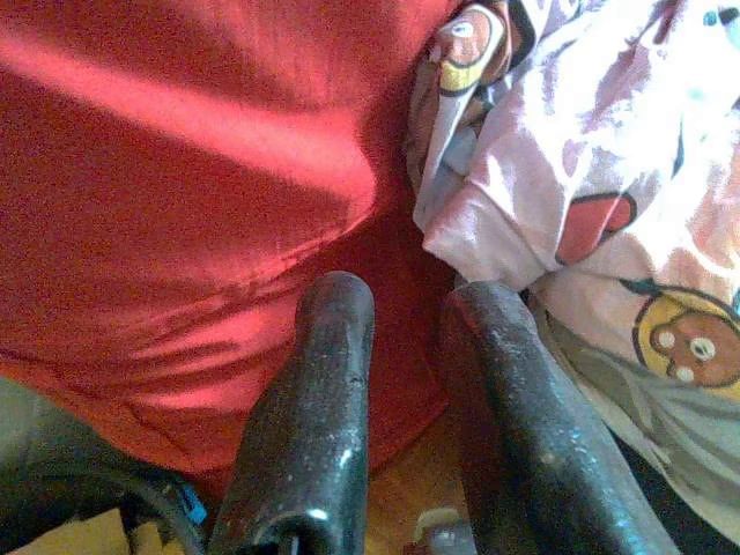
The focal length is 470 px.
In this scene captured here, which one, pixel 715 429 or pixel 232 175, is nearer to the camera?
pixel 232 175

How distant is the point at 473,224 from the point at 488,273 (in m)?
0.042

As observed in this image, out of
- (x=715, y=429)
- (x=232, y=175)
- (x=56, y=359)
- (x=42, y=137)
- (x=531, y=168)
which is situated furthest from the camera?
(x=715, y=429)

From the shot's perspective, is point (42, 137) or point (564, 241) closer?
point (42, 137)

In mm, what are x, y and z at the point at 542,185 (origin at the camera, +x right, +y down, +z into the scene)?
(104, -56, 278)

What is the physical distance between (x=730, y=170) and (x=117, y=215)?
1.168ft

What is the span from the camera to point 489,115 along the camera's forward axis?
11.88 inches

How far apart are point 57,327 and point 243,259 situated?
0.085m

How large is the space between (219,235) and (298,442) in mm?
164

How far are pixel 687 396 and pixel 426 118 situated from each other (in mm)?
275

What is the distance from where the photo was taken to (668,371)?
0.951 feet

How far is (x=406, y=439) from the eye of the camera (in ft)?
2.043

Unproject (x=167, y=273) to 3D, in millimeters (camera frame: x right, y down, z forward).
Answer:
(-89, -2, 206)

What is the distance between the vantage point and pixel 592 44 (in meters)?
0.300

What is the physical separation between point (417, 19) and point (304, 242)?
129 mm

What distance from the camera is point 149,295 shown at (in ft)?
0.692

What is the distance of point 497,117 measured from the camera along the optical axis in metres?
0.294

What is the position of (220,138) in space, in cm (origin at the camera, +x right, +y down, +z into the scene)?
(-5.0, -4.8, 15.8)

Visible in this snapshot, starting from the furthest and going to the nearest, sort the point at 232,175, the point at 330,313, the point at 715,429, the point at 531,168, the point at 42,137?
the point at 715,429 → the point at 531,168 → the point at 232,175 → the point at 42,137 → the point at 330,313

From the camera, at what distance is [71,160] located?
5.17 inches

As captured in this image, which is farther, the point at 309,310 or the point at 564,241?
the point at 564,241

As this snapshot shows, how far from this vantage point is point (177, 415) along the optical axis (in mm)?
316

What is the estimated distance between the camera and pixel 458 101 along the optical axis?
26.6cm
